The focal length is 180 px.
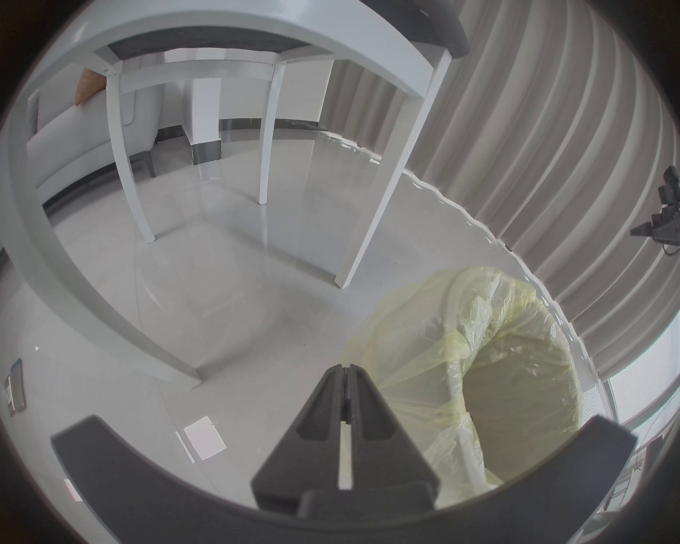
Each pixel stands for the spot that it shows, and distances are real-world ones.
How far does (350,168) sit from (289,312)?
0.94 meters

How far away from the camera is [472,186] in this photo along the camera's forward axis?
3.216 feet

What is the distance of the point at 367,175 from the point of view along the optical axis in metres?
0.95

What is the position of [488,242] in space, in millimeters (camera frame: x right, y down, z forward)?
(889, -187, 910)

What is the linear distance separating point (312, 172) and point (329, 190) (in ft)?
0.61

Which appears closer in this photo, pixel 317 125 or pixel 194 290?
pixel 194 290

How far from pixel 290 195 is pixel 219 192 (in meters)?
0.25

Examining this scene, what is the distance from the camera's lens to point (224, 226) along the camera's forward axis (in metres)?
0.43

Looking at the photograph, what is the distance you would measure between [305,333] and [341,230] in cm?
33.3

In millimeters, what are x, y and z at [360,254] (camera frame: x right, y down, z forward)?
(36, -35, 337)

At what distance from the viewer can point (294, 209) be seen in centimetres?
55.3

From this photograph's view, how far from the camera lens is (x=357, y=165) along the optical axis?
1040 millimetres

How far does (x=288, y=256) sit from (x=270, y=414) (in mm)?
318

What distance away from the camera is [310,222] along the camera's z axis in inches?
20.80

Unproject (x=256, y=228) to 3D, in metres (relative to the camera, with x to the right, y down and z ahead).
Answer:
(-0.222, -0.119, 0.454)

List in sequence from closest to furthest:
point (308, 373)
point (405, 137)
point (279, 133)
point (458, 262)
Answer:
point (405, 137)
point (308, 373)
point (458, 262)
point (279, 133)

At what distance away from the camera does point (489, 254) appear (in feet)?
2.62

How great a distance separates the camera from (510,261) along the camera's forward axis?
86.2 cm

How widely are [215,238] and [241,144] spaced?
88.0 cm

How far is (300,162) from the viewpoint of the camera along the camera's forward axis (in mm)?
854

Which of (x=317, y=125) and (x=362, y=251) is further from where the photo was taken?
(x=317, y=125)

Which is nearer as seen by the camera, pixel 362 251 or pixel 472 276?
pixel 472 276

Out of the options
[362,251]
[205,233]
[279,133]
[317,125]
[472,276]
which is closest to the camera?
[472,276]
